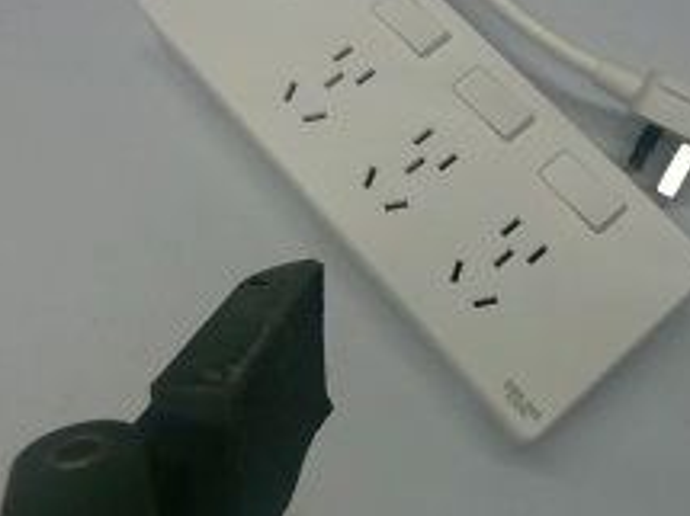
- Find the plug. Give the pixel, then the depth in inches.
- [681, 126], 8.5 inches
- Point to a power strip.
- [428, 171]
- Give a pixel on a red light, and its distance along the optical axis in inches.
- not visible
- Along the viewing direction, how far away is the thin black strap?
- not in view
